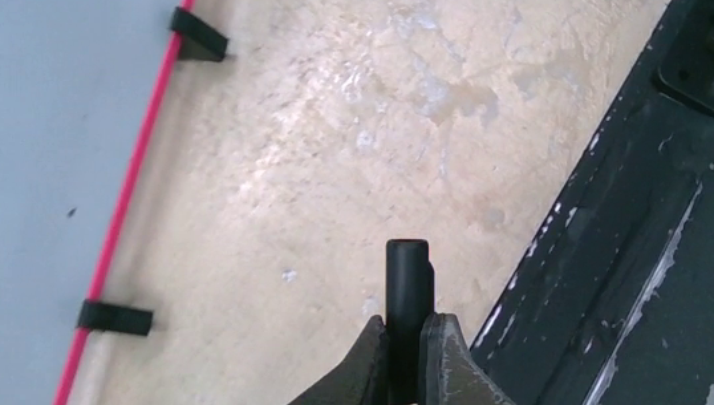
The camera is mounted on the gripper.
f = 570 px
Prompt: The surface at <378, 33> — depth? Use a full sentence.
Response: Judging by eye, the surface at <378, 33> is 0.328 m from the camera.

Prompt: So how far away from us is the surface at <116, 122> in this picture? Use a full sentence.
Response: The distance between the lens and the surface at <116, 122> is 0.290 m.

Prompt: Straight-line distance, the surface at <116, 122> to the surface at <378, 33>? Use a full sentence.
Response: The 3D distance between the surface at <116, 122> and the surface at <378, 33> comes to 0.143 m.

Prompt: depth from camera for the surface at <453, 75>
Use a full sentence.
Response: From the viewpoint of this photo, the surface at <453, 75> is 0.316 m away.

Prompt: In this picture, how far from the camera is the surface at <293, 158>? Use a full sentence.
Response: The estimated depth of the surface at <293, 158> from the camera is 0.314 m.

Prompt: Find the distance between the surface at <224, 43> and the camera. Use a full sentence.
Response: Looking through the camera, the surface at <224, 43> is about 0.325 m away.

